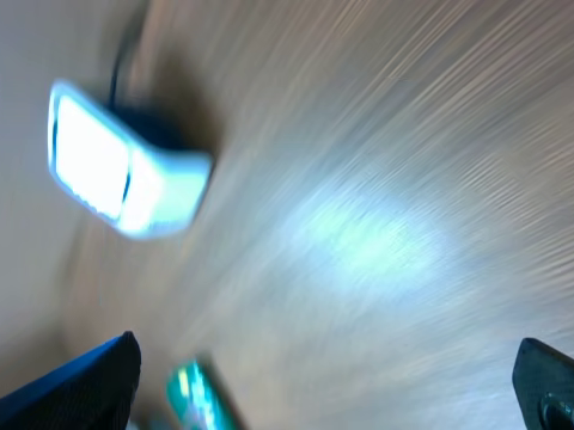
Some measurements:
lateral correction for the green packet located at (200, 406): 6 inches left.
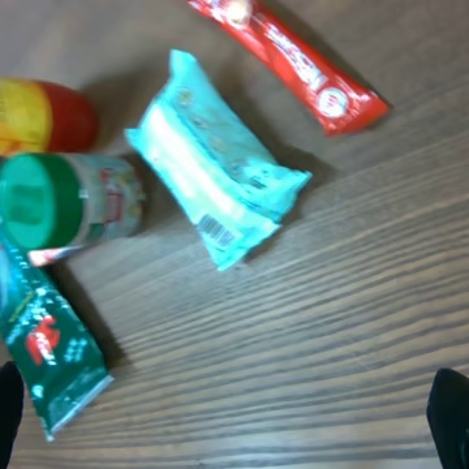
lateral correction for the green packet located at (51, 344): 7 inches left.
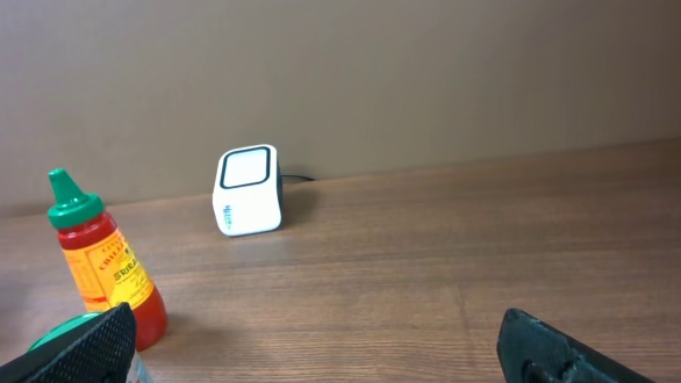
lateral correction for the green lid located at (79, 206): 8 inches left.
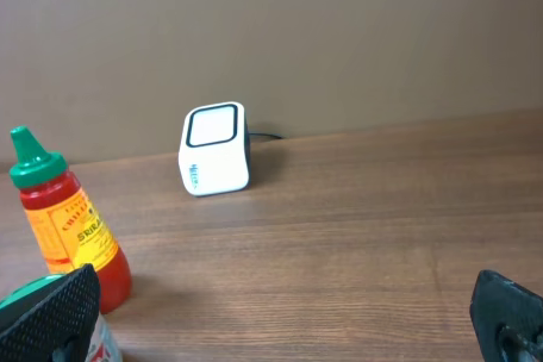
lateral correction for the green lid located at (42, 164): 8 inches left.
